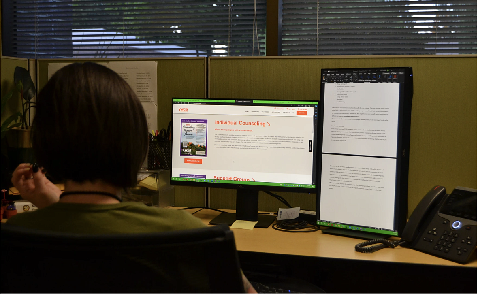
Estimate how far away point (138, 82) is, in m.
1.617
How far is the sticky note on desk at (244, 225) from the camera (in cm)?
133.8
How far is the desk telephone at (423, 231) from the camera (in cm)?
108.0
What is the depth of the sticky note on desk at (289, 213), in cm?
137.4
